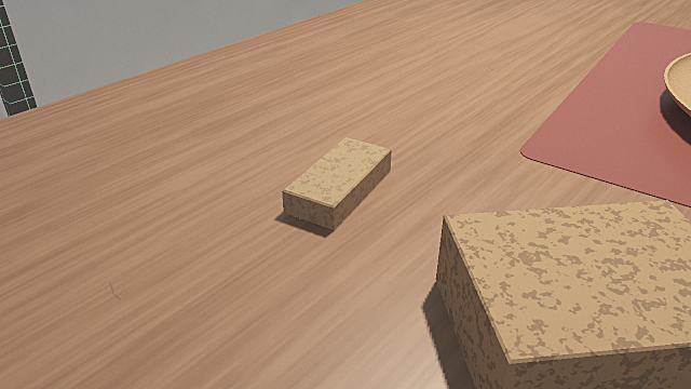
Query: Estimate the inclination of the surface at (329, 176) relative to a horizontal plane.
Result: 0°.
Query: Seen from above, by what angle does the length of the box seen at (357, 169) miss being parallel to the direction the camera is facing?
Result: 29°.
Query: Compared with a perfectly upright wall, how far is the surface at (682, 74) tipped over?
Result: 58°.
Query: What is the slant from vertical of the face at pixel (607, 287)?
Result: 90°.
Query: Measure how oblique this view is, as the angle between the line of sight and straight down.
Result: 56°.
